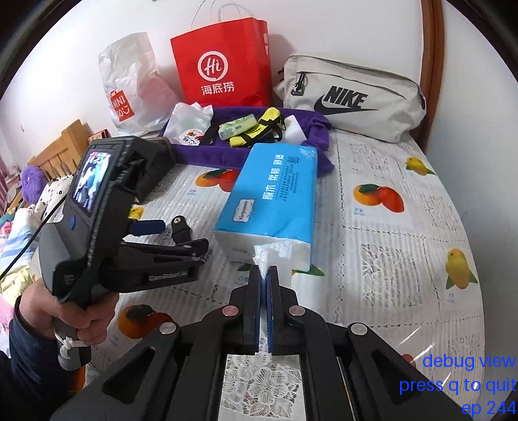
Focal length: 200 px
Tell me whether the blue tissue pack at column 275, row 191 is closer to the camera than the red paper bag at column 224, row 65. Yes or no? yes
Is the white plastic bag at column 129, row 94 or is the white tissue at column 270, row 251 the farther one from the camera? It would be the white plastic bag.
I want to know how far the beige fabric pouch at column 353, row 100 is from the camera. Depth: 34.1 centimeters.
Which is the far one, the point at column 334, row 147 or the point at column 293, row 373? The point at column 334, row 147, I'd say.
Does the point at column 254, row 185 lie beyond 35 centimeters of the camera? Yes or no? no
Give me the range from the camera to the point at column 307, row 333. I'd say 6.4 centimeters.
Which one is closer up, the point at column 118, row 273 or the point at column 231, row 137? The point at column 118, row 273.
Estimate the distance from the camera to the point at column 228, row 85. Estimated at 41.0 centimeters.
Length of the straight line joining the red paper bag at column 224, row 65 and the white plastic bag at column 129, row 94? ~26.1 centimeters
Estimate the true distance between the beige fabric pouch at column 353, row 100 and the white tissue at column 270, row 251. Straight line: 39.3 centimeters.
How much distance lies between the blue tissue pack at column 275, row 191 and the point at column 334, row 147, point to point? I get 22.8 centimeters.
